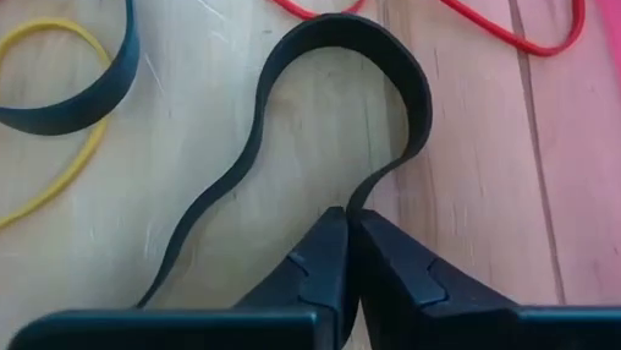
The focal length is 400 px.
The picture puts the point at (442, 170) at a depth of 11.1 centimeters.
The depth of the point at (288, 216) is 10.7 centimeters.
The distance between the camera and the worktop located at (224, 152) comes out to 10.8 centimeters.
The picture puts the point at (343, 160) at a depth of 11.0 centimeters.
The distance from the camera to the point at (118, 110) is 10.7 centimeters.
